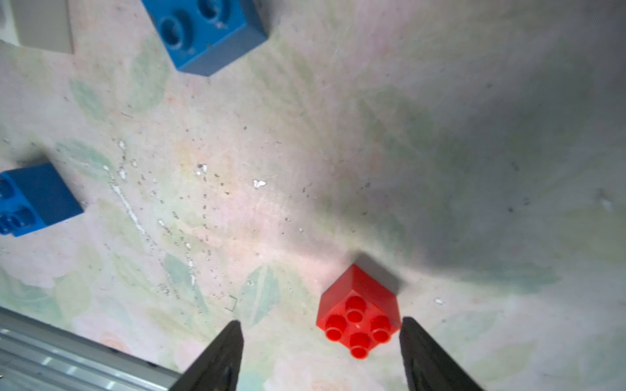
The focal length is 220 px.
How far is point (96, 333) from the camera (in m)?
0.191
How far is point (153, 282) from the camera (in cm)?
15.5
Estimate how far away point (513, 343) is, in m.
0.123
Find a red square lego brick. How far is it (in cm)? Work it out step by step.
Position in the image: (359, 312)
Opposite edges: (333, 341), (383, 286)
Size in pixels = sqrt((383 - 333)^2 + (341 - 286)^2) = 74 px
Real size: about 3.7 cm
Distance from the camera = focal length * real size / size in pixels = 220 * 3.7 / 74 = 11.0 cm
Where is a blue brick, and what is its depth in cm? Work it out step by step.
Position in the image: (209, 31)
Opposite edges: (161, 38), (266, 38)
Size in pixels = 266 - 161 = 105 px
Real size: about 3.6 cm
Distance from the camera = focal length * real size / size in pixels = 220 * 3.6 / 105 = 7.5 cm
